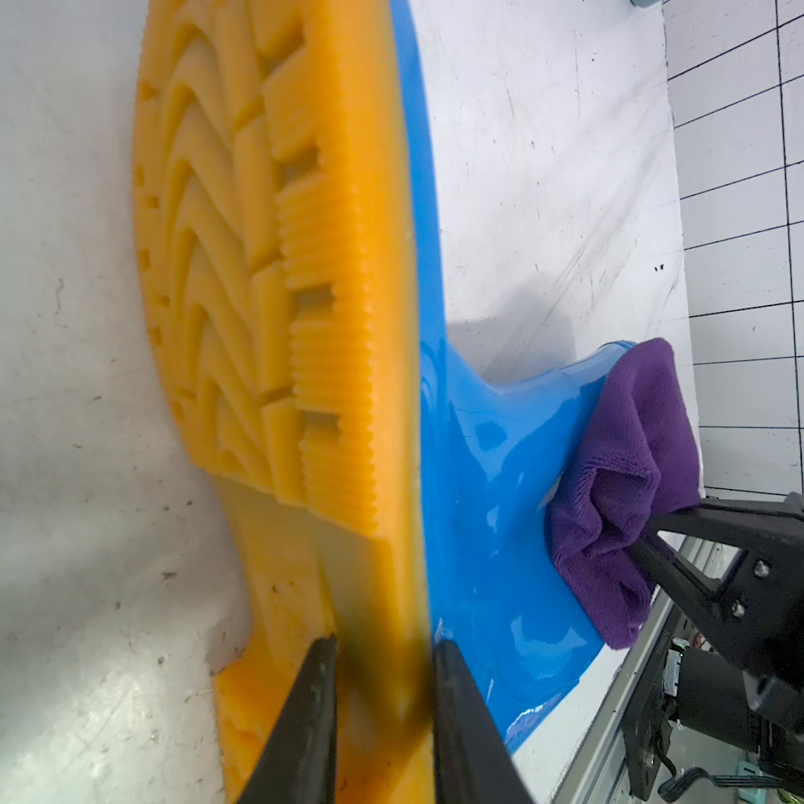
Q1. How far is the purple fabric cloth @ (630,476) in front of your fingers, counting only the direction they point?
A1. The purple fabric cloth: 10.4 cm.

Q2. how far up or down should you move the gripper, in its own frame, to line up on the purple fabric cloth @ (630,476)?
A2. The gripper should go 3.1 cm down.

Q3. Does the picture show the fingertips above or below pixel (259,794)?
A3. The fingertips appear above pixel (259,794) in the picture.

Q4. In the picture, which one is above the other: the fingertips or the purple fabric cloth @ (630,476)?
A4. The purple fabric cloth @ (630,476) appears above the fingertips in the picture.

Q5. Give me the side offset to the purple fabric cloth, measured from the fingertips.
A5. Around 11.7 cm to the right.

